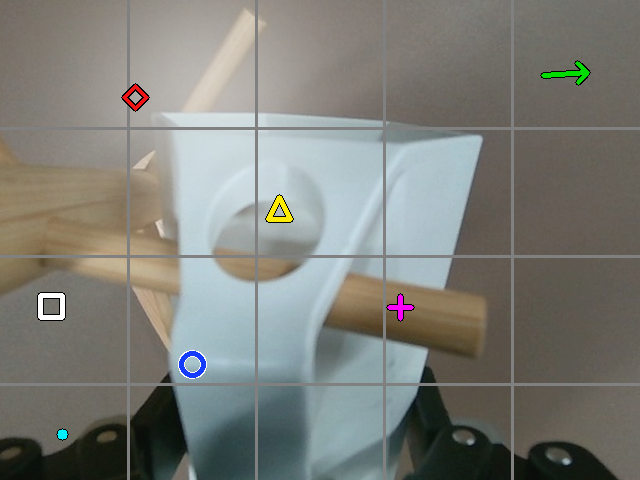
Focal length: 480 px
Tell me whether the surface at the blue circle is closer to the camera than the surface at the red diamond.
yes
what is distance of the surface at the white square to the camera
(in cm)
roughly 34.0 centimetres
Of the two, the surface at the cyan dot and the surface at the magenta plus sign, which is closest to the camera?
the surface at the magenta plus sign
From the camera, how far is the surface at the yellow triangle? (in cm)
roughly 10.2 centimetres
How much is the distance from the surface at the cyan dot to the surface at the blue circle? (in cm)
roughly 33.5 centimetres
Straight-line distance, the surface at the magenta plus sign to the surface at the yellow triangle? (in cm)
roughly 3.6 centimetres
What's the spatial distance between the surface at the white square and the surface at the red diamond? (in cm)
roughly 15.8 centimetres
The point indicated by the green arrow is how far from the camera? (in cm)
roughly 36.7 centimetres
